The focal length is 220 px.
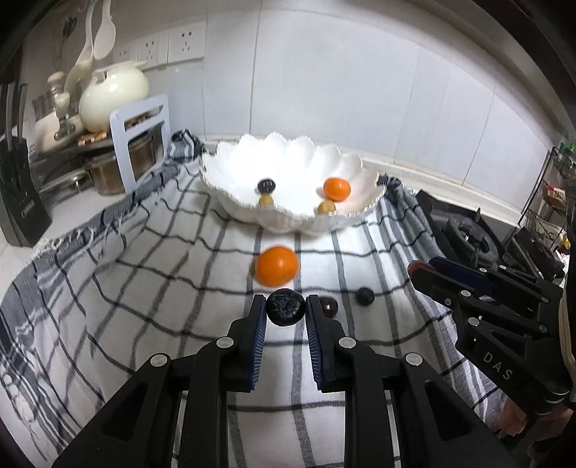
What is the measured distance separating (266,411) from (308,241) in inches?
8.29

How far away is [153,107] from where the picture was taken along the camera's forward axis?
0.305m

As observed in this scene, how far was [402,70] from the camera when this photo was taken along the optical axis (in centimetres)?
30.4

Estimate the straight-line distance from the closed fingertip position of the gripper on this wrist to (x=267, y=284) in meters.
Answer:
0.097

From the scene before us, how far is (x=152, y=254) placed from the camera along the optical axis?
0.813 feet

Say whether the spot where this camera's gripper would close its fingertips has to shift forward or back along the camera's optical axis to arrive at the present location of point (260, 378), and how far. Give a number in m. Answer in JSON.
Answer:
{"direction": "forward", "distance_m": 0.032}

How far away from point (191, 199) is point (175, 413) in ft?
1.113

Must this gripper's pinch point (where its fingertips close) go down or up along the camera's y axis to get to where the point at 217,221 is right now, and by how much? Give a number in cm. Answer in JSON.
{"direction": "up", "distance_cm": 6.8}

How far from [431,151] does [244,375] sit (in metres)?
0.586

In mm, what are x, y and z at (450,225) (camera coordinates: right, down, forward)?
(267, -30, 284)

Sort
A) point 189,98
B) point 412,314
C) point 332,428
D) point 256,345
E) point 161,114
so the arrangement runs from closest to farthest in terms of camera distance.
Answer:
1. point 256,345
2. point 332,428
3. point 412,314
4. point 161,114
5. point 189,98

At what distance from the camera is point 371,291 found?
8.91 inches

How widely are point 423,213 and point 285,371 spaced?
30.5cm

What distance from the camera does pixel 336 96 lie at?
370 mm

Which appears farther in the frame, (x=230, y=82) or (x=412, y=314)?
(x=230, y=82)

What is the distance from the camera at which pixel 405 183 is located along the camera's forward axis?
0.477m

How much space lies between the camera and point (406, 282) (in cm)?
24.4

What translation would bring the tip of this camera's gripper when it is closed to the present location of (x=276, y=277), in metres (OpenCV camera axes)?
(-0.008, -0.003, 0.085)

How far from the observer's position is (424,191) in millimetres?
324

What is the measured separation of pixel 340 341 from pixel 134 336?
20.0 cm

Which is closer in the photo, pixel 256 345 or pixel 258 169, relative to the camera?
pixel 256 345

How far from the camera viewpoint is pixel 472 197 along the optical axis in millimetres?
474

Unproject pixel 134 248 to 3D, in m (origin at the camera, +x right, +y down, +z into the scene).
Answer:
(-0.203, 0.005, 0.248)

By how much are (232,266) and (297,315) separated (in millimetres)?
151

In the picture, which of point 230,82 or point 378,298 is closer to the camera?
point 378,298

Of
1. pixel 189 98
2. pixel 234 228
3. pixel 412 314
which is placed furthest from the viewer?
pixel 189 98

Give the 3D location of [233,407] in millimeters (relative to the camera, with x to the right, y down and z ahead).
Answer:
(-42, 132, 141)
